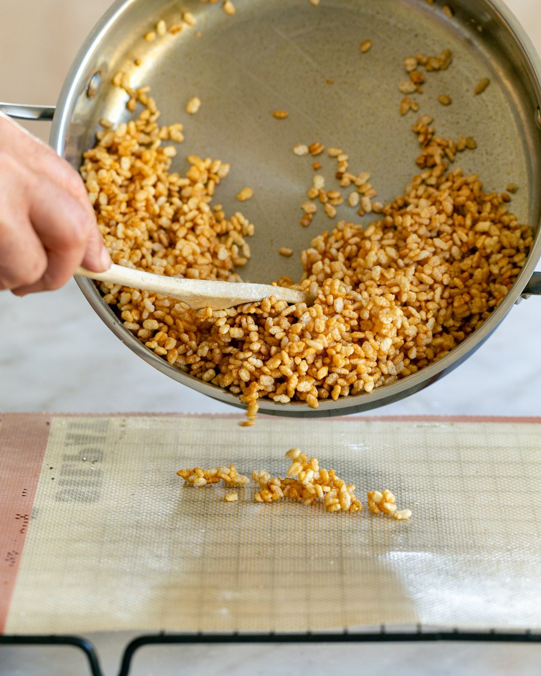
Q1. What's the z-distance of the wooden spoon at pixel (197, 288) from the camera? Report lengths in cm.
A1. 64.8 cm.

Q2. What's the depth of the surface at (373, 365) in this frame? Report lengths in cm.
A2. 66.4 cm.

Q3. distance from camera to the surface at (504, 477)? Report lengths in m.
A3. 0.702 m.

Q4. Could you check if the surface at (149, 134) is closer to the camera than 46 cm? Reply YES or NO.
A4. NO.

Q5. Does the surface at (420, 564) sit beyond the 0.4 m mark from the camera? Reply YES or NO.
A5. YES.

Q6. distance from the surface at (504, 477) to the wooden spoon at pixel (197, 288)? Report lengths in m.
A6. 0.231 m.

